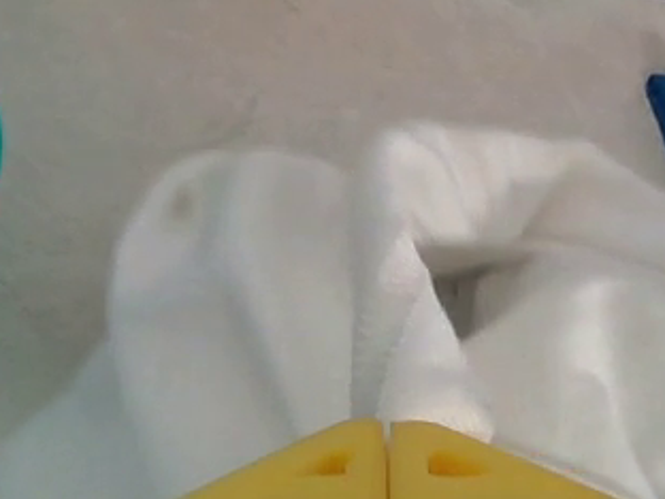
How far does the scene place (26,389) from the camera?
32.1cm

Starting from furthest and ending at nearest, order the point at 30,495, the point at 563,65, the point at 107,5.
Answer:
the point at 563,65 > the point at 107,5 > the point at 30,495

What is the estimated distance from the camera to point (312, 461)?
3.29 inches

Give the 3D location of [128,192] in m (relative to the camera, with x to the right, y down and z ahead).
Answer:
(-0.087, -0.025, 0.364)

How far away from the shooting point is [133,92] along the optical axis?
0.382 m

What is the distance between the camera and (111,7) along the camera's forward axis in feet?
1.286

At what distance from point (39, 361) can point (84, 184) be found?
0.076 m

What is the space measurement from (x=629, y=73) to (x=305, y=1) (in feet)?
0.808

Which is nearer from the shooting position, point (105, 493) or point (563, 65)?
point (105, 493)

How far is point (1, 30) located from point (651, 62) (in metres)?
0.429

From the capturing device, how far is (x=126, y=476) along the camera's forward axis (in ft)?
1.068

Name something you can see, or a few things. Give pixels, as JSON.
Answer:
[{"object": "t-shirt", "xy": [610, 342]}]

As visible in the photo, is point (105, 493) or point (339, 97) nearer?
point (105, 493)

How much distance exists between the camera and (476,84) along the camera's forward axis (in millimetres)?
486

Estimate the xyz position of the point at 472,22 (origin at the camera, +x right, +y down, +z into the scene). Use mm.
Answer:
(87, -140, 503)

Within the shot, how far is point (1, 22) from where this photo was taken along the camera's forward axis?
36.6 cm

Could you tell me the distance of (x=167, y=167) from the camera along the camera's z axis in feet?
1.236

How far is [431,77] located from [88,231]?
21.6 centimetres
